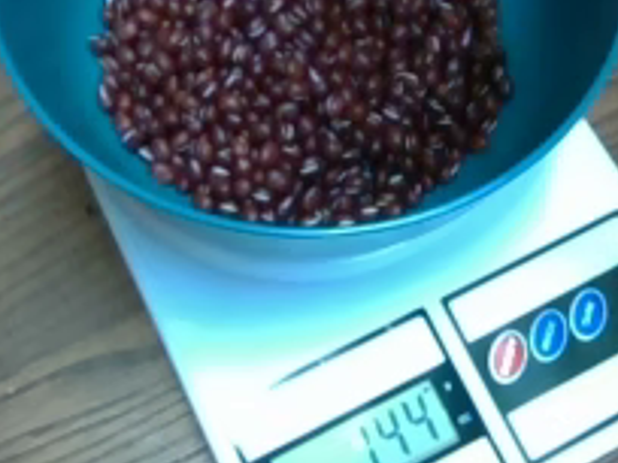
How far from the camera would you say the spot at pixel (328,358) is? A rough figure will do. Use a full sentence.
From where the picture was taken, the spot at pixel (328,358) is about 29 cm away.
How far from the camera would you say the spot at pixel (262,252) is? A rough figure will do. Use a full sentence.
From where the picture was taken, the spot at pixel (262,252) is about 29 cm away.
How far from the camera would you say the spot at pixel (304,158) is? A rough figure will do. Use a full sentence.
From where the picture was taken, the spot at pixel (304,158) is about 28 cm away.
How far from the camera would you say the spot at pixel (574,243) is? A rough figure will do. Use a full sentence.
From where the picture was taken, the spot at pixel (574,243) is about 30 cm away.
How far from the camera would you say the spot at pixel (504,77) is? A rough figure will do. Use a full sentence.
From where the picture was taken, the spot at pixel (504,77) is about 29 cm away.
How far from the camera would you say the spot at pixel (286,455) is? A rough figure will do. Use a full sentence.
From where the picture was taken, the spot at pixel (286,455) is about 28 cm away.
